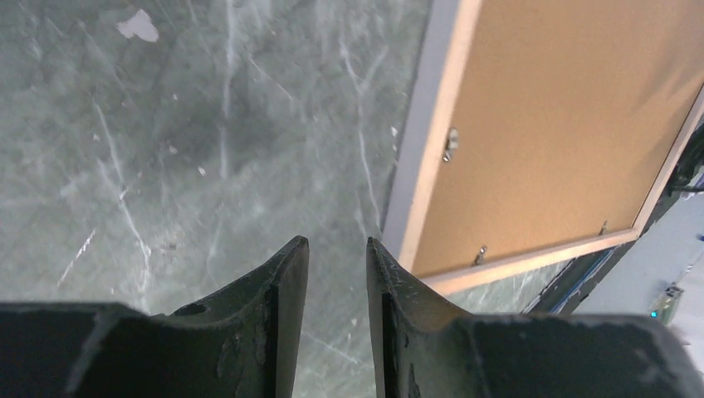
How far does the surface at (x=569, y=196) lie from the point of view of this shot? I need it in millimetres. 349mm
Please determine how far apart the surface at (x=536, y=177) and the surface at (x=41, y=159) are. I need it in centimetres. 32.3cm
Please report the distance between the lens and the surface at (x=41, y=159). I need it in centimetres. 13.3cm
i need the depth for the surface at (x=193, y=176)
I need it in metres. 0.165m
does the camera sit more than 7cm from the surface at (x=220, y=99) yes
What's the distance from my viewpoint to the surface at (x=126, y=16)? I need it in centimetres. 12.9cm
